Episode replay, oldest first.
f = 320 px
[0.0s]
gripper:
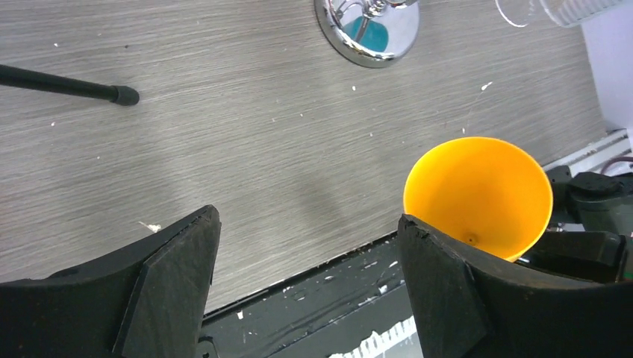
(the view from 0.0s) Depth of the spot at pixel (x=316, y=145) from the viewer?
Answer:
Roughly 15.1 in.
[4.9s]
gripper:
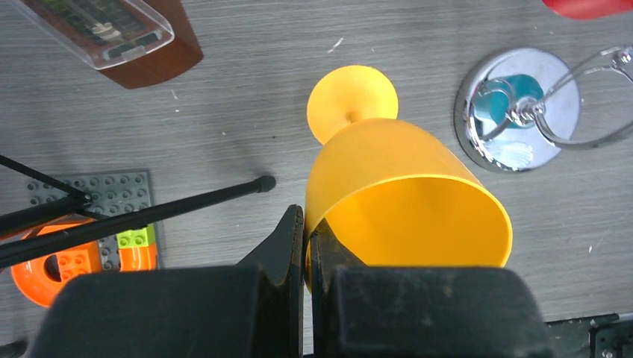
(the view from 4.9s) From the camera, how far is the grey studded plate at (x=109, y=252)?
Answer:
I'd say 14.0 in.
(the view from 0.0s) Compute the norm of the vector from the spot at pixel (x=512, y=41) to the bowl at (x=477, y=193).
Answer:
Best guess: 17.2 in.
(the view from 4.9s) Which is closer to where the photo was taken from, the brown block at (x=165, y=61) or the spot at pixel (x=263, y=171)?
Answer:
That's the brown block at (x=165, y=61).
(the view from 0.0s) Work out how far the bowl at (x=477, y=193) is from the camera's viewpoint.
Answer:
It's about 8.8 in away.
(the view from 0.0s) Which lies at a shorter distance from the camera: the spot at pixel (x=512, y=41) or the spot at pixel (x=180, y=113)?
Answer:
Closer: the spot at pixel (x=180, y=113)
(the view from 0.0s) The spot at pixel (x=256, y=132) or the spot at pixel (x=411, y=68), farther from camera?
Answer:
I think the spot at pixel (x=411, y=68).
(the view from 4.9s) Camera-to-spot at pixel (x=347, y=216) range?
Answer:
Roughly 7.2 in.
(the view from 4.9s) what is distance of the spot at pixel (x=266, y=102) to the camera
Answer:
Estimated at 14.3 in.
